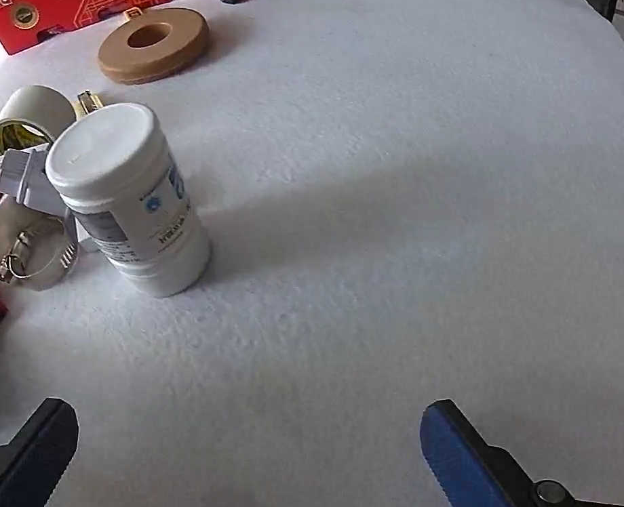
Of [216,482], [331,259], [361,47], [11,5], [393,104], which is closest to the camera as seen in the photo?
[216,482]

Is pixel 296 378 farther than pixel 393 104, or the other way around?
pixel 393 104

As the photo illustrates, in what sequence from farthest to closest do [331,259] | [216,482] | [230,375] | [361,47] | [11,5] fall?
[11,5], [361,47], [331,259], [230,375], [216,482]

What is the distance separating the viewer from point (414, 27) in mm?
271

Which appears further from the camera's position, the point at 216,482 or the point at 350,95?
the point at 350,95

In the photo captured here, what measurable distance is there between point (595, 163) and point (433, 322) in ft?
0.484

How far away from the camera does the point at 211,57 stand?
0.262 metres

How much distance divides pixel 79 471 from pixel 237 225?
120 mm

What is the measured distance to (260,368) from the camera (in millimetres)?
142

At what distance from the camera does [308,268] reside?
0.164m

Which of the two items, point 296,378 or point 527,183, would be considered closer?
point 296,378

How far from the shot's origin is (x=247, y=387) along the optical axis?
0.138 metres

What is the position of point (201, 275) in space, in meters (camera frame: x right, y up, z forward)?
(-0.045, -0.009, 0.164)

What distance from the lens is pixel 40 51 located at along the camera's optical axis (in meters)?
0.328

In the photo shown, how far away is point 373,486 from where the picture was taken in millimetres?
118

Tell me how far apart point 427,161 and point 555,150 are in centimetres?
8.1

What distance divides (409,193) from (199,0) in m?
0.295

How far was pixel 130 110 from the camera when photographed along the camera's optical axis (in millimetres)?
119

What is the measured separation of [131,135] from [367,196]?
0.105 metres

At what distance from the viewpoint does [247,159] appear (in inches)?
7.87

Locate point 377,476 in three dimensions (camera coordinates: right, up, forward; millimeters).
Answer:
(23, -71, 120)

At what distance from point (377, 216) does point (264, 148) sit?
68 millimetres

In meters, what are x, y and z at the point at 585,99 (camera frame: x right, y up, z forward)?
(0.190, 0.106, 0.227)
